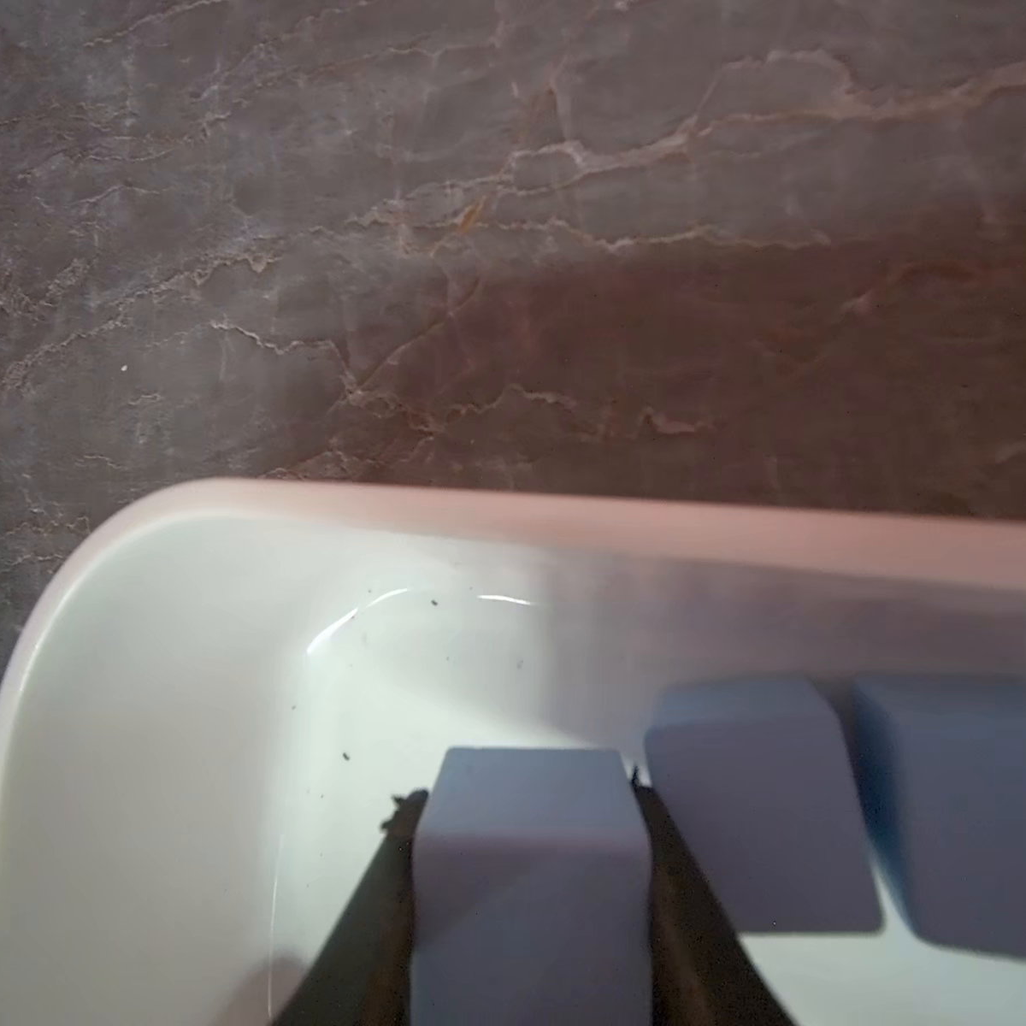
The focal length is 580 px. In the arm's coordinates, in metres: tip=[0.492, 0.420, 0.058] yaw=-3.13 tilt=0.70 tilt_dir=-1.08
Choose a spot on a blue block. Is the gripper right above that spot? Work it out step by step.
Blue block: at (531, 875)
Going straight down, the gripper lands at: (523, 831)
Error right in the picture ≈ 0.009 m
Error up in the picture ≈ 0.004 m
Picture right, in the arm's axes = (cos(yaw), sin(yaw)) = (cos(-3.13), sin(-3.13)) = (-1.000, -0.012)
Picture up, in the arm's axes = (-sin(yaw), cos(yaw)) = (0.012, -1.000)
Move = error right × picture right + error up × picture up = 0.009 × (-1.000, -0.012) + 0.004 × (0.012, -1.000) = (-0.009, -0.004) m
Goal = tip + move = (0.492, 0.420) + (-0.009, -0.004) = (0.483, 0.416) m
Distance to move = √((-0.009)² + (-0.004)²) = 0.010 m
Lined up (within 0.02 m)? 0.010 < 0.02, so yes
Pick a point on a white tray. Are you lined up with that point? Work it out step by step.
White tray: at (332, 510)
Going straight down, the gripper lands at: (523, 831)
Error right in the picture ≈ -0.016 m
Error up in the picture ≈ 0.046 m
Picture right, in the arm's axes = (cos(yaw), sin(yaw)) = (cos(-3.13), sin(-3.13)) = (-1.000, -0.012)
Picture up, in the arm's axes = (-sin(yaw), cos(yaw)) = (0.012, -1.000)
Move = error right × picture right + error up × picture up = -0.016 × (-1.000, -0.012) + 0.046 × (0.012, -1.000) = (0.017, -0.046) m
Goal = tip + move = (0.492, 0.420) + (0.017, -0.046) = (0.509, 0.374) m
Distance to move = √(0.017² + (-0.046)²) = 0.049 m
Lined up (within 0.02 m)? 0.049 ≥ 0.02, so no
